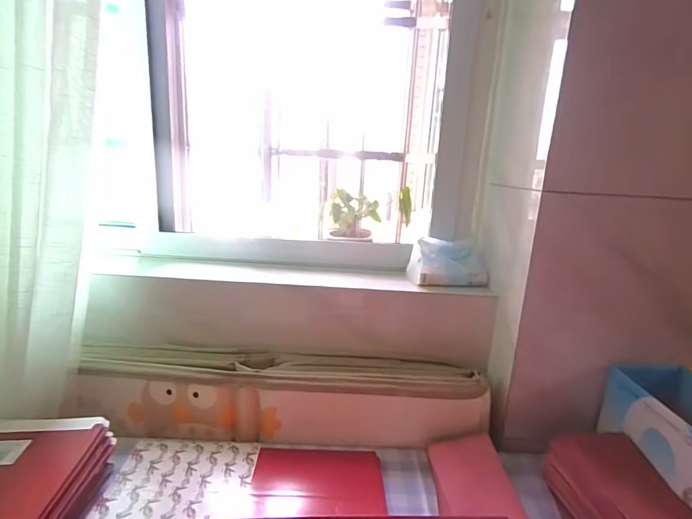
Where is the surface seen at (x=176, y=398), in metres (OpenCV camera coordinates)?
(-0.262, 0.216, 0.614)

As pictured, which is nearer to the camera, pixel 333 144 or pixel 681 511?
pixel 681 511

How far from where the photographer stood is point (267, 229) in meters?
1.068

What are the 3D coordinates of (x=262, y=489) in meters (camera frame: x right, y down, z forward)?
(-0.111, 0.303, 0.523)

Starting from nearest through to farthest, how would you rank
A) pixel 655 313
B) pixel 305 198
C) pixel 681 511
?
pixel 681 511
pixel 655 313
pixel 305 198

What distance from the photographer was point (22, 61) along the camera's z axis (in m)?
0.495

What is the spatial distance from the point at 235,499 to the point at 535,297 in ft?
1.619

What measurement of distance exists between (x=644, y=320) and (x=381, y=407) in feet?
1.373

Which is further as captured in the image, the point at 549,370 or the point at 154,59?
the point at 154,59

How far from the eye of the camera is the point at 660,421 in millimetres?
495

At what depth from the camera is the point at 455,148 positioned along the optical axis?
2.486 ft

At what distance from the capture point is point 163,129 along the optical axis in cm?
77.3

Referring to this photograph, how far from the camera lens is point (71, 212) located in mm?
556

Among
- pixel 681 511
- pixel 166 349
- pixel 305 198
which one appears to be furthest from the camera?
pixel 305 198

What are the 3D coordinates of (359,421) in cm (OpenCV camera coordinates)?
(2.2, 26.2, 64.0)

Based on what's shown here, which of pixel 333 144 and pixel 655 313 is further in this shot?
pixel 333 144

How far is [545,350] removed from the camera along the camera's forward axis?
1.972ft

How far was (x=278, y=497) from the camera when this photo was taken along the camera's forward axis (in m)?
0.516

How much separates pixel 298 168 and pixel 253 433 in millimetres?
685

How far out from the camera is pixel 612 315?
23.23 inches

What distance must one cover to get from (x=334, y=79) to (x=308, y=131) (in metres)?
0.155

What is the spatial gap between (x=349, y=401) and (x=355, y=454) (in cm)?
7.9

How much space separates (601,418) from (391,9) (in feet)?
3.401
